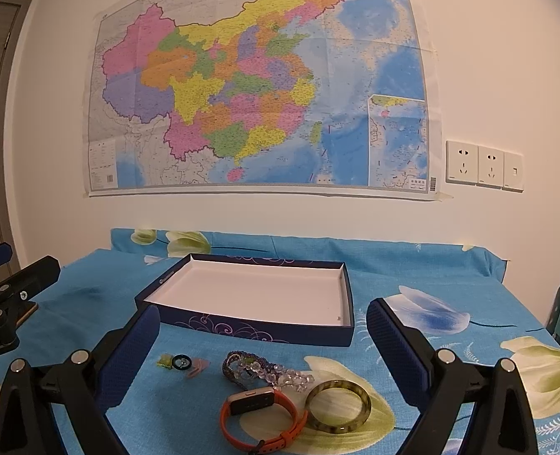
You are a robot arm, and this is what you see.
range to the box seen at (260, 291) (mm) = 402
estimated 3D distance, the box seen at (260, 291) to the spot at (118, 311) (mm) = 233
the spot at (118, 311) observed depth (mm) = 321
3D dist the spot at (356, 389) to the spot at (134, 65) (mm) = 811
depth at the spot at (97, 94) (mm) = 543
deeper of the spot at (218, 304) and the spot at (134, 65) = spot at (134, 65)
